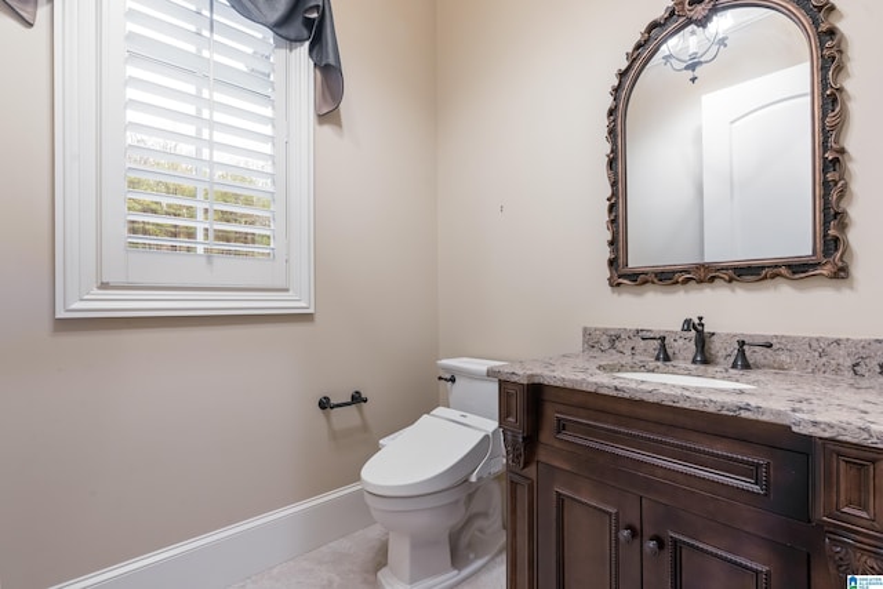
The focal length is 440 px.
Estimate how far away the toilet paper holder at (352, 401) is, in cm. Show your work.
Edge pixels: (318, 405), (367, 397)
Physical size ≈ 23.0 cm
Size in the image = √((367 - 318)² + (405 - 397)²) = 50 px
Depth = focal length × physical size / size in the image = 440 × 23.0 / 50 = 202.4 cm
